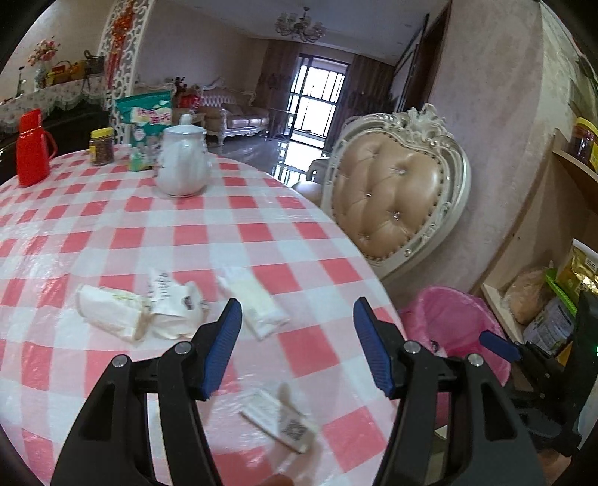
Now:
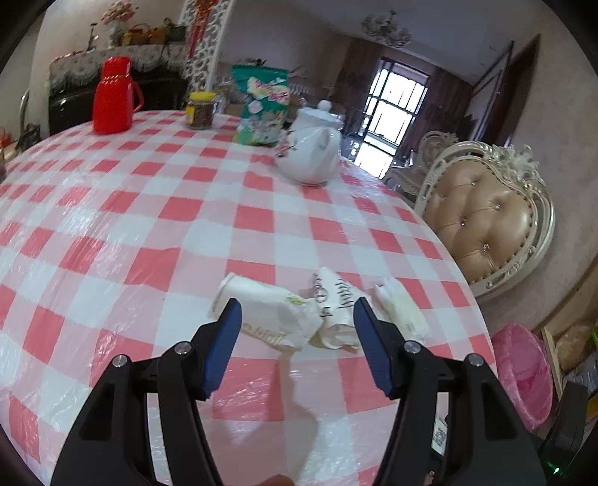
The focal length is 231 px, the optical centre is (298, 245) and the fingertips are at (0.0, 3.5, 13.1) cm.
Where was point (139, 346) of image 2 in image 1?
[45, 350]
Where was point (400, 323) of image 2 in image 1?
[241, 309]
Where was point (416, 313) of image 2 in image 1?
[261, 297]
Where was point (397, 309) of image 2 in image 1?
[237, 296]
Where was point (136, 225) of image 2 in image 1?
[45, 262]
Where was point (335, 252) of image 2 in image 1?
[193, 253]
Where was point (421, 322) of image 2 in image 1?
[268, 305]
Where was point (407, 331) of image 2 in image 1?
[248, 316]
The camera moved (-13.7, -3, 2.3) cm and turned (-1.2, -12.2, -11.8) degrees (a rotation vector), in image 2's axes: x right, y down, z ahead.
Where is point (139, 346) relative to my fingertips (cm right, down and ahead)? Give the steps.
In image 1: (45, 350)
Lens distortion: too large to triangulate
Depth by eye ≈ 15.0 cm
Right of the camera ≈ -13.7 cm
Down from the camera ≈ 8.7 cm
Offset = (right, down, depth) - fingertips = (-13.7, 8.7, 15.0) - (0.0, 3.5, 13.1) = (-13.7, 5.2, 1.9) cm
Between the fingers? no
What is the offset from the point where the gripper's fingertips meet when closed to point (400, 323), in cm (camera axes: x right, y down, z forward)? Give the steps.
In image 1: (241, 309)
Lens distortion: too large to triangulate
Depth by eye ≈ 23.1 cm
Right of the camera ≈ 11.5 cm
Down from the camera ≈ 8.8 cm
Offset = (right, down, depth) - fingertips = (11.5, 8.8, 23.1) - (0.0, 3.5, 13.1) = (11.5, 5.3, 10.0) cm
Between the fingers? no
